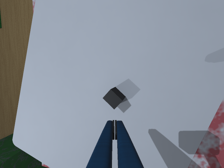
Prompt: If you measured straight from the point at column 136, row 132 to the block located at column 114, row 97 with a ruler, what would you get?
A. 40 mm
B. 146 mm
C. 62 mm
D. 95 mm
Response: D

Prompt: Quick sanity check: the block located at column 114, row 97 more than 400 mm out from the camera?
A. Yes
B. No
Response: B

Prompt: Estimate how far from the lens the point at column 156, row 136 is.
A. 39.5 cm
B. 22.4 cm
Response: B

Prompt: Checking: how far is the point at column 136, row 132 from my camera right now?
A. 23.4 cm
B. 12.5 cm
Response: A

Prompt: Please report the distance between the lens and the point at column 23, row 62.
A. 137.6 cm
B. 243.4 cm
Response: A

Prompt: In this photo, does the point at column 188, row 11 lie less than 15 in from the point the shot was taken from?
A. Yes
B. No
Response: A

